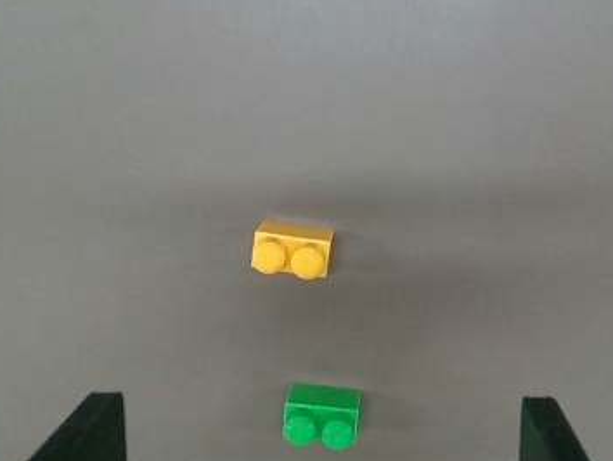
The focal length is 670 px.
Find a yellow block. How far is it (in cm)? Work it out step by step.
Location: (293, 250)
Edges: (253, 244), (330, 256)
Size in the image = sqrt((330 - 253)^2 + (256 - 244)^2) = 78 px
True size ≈ 6.2 cm
Distance = focal length * true size / size in the image = 670 * 6.2 / 78 = 53.3 cm
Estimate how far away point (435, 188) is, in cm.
57.5
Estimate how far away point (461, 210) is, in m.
0.578
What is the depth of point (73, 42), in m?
0.560
